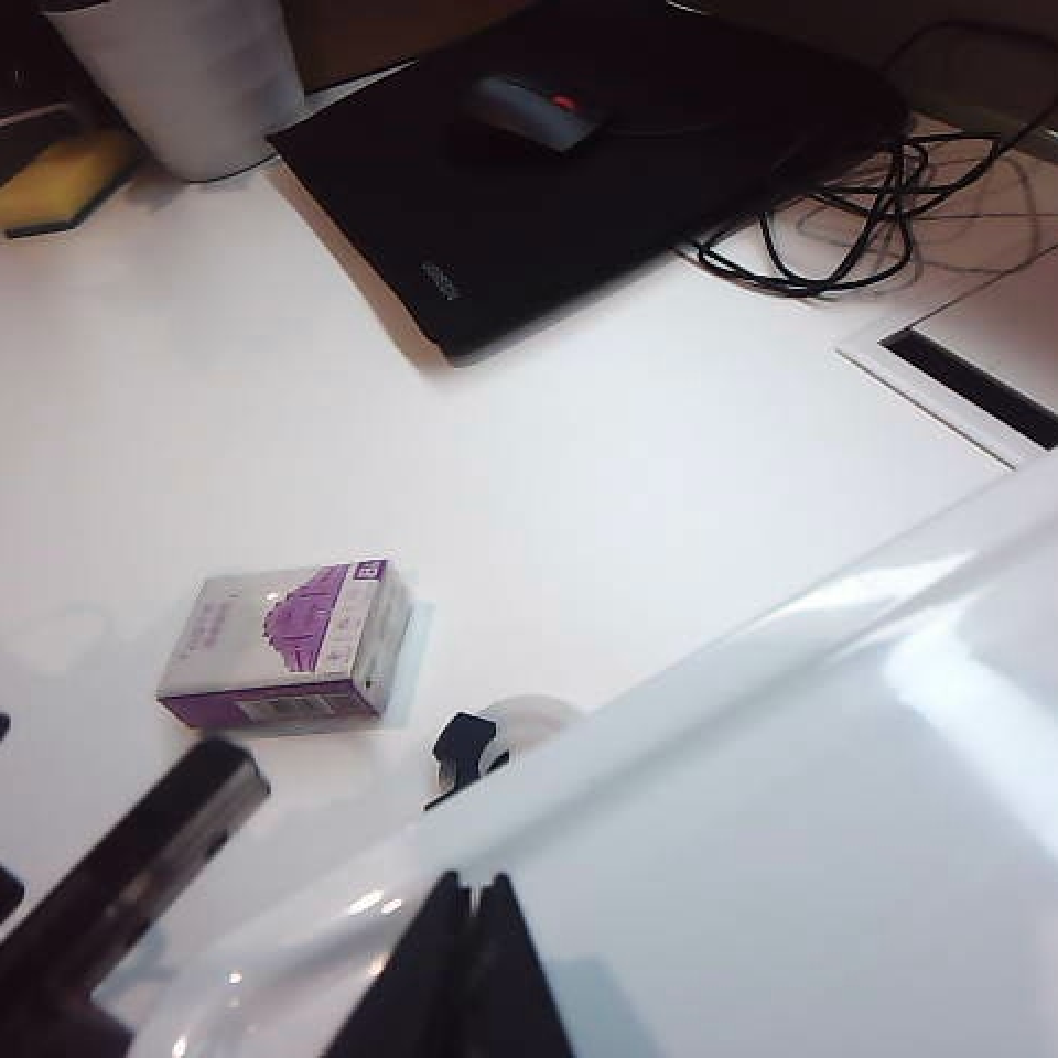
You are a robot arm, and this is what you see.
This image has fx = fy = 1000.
Pulling the white-and-purple box at x=292, y=644 toward the side edge of the photo it's farthest from: right or left?
=> right
If you faced the camera, which of your ears, right or left, would be nearer to the white-and-purple box at x=292, y=644?
=> right
